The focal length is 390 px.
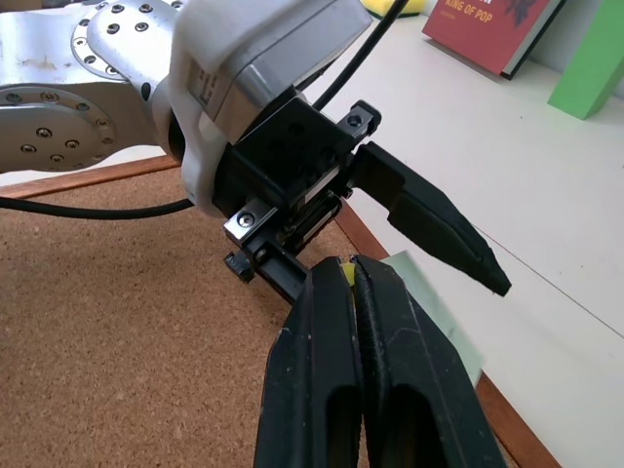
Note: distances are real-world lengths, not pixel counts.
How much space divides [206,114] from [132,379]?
150mm

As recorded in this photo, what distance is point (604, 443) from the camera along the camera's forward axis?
200 millimetres

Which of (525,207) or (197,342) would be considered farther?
(525,207)

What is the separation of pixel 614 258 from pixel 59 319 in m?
0.390

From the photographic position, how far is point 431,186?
153 mm

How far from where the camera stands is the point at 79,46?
151 mm

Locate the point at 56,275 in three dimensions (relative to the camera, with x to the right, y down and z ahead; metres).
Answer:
(-0.151, 0.025, 0.229)

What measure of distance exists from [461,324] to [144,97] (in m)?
0.218

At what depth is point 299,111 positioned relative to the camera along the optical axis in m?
0.138

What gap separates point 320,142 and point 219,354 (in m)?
0.129

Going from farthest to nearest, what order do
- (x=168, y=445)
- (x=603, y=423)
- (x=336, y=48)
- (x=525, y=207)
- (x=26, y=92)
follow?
(x=525, y=207)
(x=603, y=423)
(x=168, y=445)
(x=26, y=92)
(x=336, y=48)

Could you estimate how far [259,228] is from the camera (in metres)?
0.137

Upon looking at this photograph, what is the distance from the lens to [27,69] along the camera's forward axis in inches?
5.67

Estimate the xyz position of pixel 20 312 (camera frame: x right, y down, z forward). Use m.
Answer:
(-0.159, 0.043, 0.211)

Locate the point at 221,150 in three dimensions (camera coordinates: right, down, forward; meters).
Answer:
(-0.030, -0.029, 0.133)

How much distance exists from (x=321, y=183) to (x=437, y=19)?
1.888ft

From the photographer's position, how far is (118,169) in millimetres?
301

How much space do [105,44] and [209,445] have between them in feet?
0.578

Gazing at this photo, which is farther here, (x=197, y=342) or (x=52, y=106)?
(x=197, y=342)

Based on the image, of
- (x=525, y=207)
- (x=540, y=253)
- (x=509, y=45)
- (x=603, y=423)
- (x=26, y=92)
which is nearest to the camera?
(x=26, y=92)

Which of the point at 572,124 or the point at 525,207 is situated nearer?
the point at 525,207

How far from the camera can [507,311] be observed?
0.254 m

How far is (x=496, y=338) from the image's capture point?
23.9 cm
